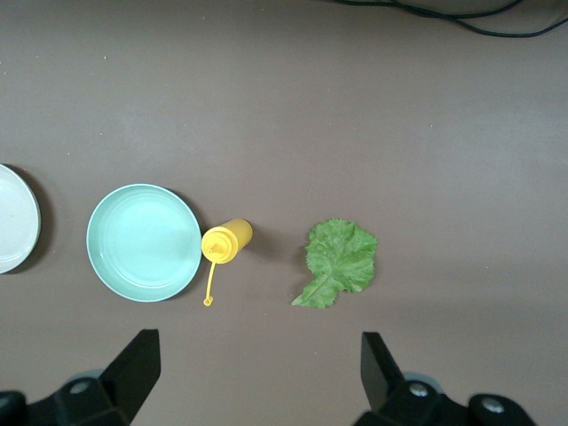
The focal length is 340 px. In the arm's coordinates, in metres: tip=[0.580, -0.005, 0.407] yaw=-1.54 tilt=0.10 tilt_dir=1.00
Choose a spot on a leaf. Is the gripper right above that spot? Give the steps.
Leaf: at (342, 248)
Going straight down, the gripper lands at: (297, 235)
Error right in the image ~ 0.071 m
Error up in the image ~ -0.020 m
Image right, in the arm's axes = (cos(yaw), sin(yaw)) = (cos(-1.54), sin(-1.54)) = (0.031, -1.000)
Image up, in the arm's axes = (-sin(yaw), cos(yaw)) = (1.000, 0.031)
Move = error right * image right + error up * image up = 0.071 * (0.031, -1.000) + (-0.020) * (1.000, 0.031) = (-0.018, -0.072) m
New position = tip + move = (0.580, -0.005) + (-0.018, -0.072) = (0.562, -0.077) m
Length of the move = sqrt((-0.018)**2 + (-0.072)**2) = 0.074 m
Lined up (within 0.02 m)? 0.074 >= 0.02, so no
